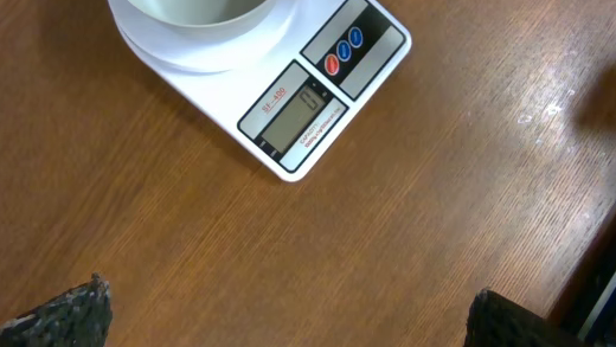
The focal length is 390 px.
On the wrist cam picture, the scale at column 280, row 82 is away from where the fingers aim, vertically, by 0.7 cm up.
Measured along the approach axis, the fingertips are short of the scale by 21.6 cm.
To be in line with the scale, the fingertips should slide 1.1 cm left.
